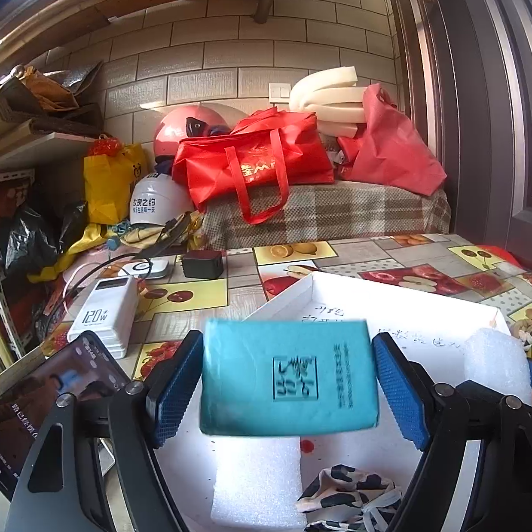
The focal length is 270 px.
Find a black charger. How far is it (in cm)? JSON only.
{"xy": [203, 265], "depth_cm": 42.2}
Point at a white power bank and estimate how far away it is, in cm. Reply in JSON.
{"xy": [107, 312], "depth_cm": 24.6}
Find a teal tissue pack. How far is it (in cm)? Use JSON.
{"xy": [287, 377], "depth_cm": 9.2}
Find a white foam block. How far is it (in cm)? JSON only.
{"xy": [257, 484], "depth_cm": 10.9}
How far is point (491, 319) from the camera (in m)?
0.232
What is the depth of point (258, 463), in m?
0.123
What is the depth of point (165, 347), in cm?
25.9
